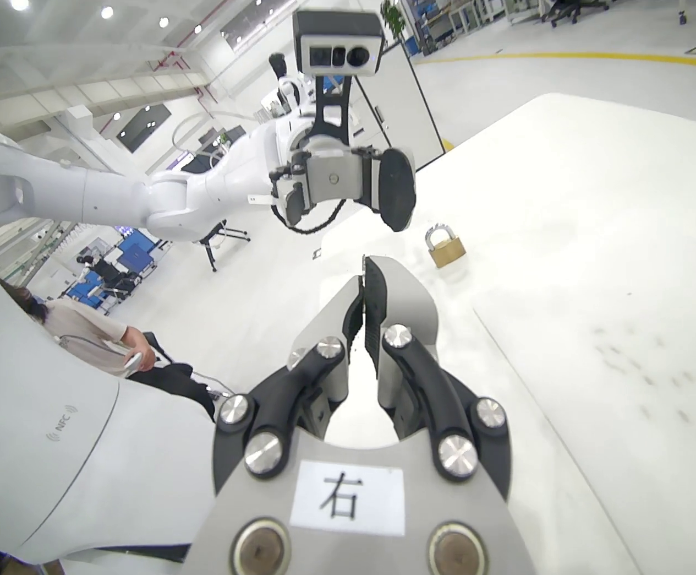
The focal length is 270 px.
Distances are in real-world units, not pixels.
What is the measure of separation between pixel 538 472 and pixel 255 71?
7102mm

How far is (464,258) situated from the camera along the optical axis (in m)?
0.353

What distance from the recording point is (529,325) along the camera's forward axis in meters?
0.250

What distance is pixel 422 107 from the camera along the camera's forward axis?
1614 mm

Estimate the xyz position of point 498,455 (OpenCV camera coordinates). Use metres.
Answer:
(0.036, 0.040, 0.061)

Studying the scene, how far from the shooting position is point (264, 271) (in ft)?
9.745

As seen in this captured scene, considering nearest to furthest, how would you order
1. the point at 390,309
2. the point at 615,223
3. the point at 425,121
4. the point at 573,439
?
1. the point at 390,309
2. the point at 573,439
3. the point at 615,223
4. the point at 425,121

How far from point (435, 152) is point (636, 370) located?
1.958m

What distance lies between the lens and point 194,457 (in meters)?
0.358

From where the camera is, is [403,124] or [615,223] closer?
[615,223]

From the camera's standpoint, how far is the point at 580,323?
22.2 cm

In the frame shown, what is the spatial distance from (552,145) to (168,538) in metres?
0.747

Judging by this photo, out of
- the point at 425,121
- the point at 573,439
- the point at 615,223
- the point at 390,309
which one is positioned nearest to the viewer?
the point at 390,309

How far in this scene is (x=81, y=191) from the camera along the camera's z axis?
1.150 feet

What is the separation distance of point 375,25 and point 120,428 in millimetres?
487

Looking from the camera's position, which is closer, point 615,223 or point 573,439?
point 573,439

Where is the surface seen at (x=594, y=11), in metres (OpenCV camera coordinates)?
(2.924, -3.277, 2.479)

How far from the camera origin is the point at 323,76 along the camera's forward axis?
0.688ft

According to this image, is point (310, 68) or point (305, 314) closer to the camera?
point (310, 68)

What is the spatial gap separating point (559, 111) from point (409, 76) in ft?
4.782

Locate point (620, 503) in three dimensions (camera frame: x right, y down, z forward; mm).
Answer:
(172, 137, 146)

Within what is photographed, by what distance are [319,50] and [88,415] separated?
0.440m

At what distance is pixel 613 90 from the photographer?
147.7 cm
